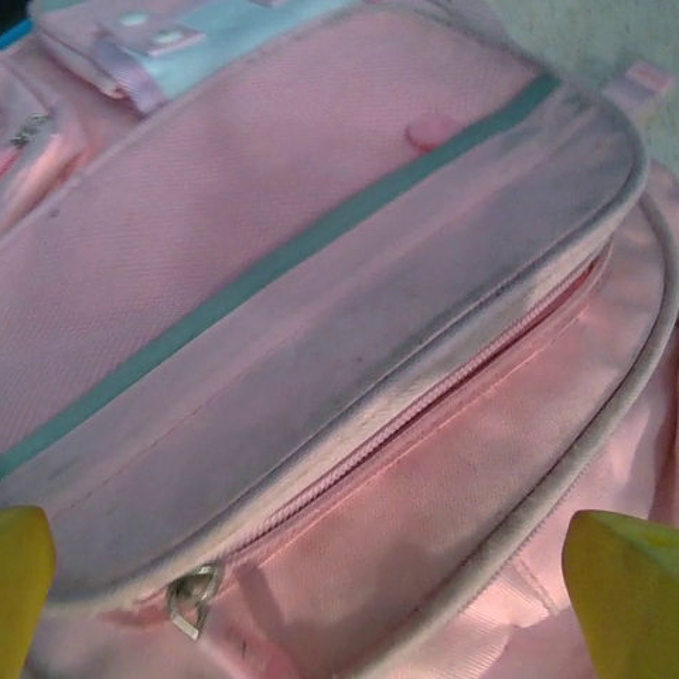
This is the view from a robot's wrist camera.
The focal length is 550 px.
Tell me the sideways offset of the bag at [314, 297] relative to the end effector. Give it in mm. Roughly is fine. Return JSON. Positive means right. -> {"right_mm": 2}
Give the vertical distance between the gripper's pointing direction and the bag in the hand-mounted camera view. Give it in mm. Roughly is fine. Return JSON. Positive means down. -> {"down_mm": -17}
